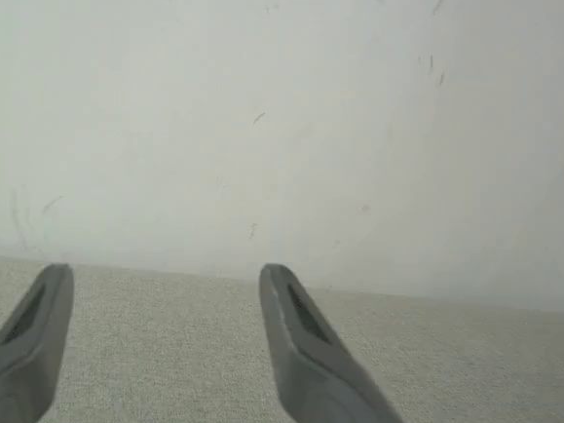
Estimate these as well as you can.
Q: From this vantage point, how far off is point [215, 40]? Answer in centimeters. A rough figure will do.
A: 45cm from the camera.
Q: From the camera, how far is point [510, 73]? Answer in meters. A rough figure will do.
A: About 0.55m from the camera.
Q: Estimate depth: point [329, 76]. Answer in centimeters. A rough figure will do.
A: It's about 50cm away.
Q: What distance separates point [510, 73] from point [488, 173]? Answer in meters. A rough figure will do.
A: 0.11m
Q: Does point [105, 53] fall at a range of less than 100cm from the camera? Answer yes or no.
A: yes
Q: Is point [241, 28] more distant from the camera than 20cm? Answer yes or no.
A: yes
